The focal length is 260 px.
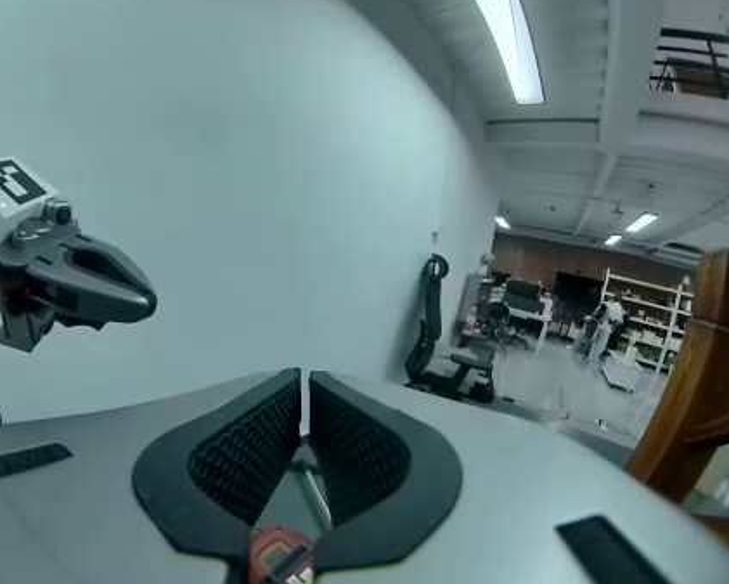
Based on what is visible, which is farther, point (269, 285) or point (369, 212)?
point (369, 212)

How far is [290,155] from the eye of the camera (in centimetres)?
77.9

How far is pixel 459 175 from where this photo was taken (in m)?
1.955

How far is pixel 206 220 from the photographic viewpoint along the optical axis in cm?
63.9

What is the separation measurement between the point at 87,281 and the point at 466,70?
7.959ft

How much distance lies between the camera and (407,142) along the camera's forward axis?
1.293 meters

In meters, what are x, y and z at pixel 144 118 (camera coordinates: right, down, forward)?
(-0.534, -0.420, 0.404)

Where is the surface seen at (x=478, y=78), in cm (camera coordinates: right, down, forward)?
(101.0, -161.4, 164.4)

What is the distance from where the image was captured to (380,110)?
105.1 centimetres

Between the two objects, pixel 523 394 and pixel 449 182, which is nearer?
pixel 449 182

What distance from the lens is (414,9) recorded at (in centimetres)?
103.4

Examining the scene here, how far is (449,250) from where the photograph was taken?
212.1cm

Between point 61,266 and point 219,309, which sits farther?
point 219,309

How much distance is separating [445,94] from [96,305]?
2097 millimetres

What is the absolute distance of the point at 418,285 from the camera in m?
1.828

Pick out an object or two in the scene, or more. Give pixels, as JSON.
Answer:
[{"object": "vacuum cleaner", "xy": [277, 562]}]

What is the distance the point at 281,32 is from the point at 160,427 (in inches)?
41.60

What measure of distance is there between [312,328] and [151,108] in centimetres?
100.3
